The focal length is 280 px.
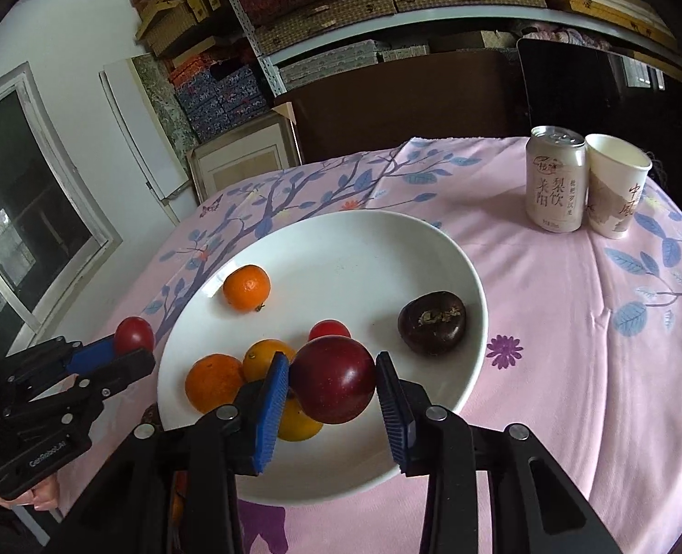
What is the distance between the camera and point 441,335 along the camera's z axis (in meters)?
0.156

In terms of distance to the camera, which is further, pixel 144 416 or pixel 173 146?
pixel 173 146

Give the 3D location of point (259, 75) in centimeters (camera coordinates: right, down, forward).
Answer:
(-34.7, -88.2, 97.5)

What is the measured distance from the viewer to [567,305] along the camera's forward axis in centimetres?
16.0

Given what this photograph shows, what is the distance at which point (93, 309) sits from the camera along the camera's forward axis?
883mm

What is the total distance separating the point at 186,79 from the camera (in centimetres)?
103.8

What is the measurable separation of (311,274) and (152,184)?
132.6cm

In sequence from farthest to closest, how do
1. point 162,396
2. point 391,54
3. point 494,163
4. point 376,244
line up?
1. point 391,54
2. point 494,163
3. point 376,244
4. point 162,396

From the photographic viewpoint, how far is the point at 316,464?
0.135m

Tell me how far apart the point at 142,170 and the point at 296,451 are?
145.3 cm

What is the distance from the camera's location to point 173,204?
1.250 meters

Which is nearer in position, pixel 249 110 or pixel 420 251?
pixel 420 251

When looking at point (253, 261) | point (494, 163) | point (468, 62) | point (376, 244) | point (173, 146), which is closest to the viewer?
point (376, 244)

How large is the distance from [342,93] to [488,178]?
0.823m

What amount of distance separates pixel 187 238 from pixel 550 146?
548mm

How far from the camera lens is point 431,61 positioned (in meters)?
0.703

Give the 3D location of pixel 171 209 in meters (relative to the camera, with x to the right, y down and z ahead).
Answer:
(-0.869, -0.359, 1.247)

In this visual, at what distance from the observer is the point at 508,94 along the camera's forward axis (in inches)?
26.26

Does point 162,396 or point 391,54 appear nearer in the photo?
point 162,396

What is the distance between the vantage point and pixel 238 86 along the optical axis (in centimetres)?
103.2

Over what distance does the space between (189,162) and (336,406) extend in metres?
1.520

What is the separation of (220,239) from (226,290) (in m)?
0.205

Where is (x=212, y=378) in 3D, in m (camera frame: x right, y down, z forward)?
(-0.081, 0.063, 0.158)
